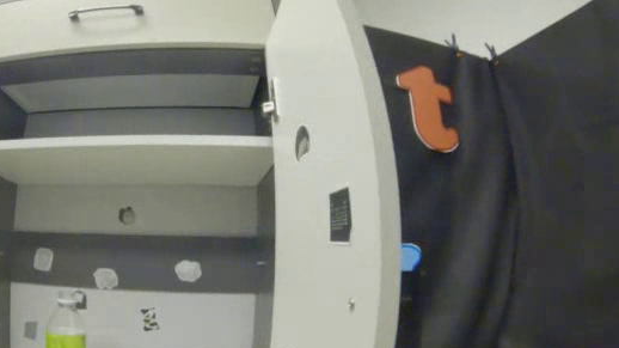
> i need the depth for point (220,65)
[mm] Number only.
579
> So how far away from us is point (13,304) in this picture? [mm] Number only.
525
> I'm checking: point (129,293) further than 1000 millimeters from the camera?
Nope.
> What depth would a depth sensor at the camera report for point (400,138)? [mm] Number only.
983
> For point (221,87) and point (28,28), whose distance to the camera is larger?
point (221,87)
> Not the pixel distance, the real one: how far is point (221,87) from point (400,138)? [mm] Number only.
507
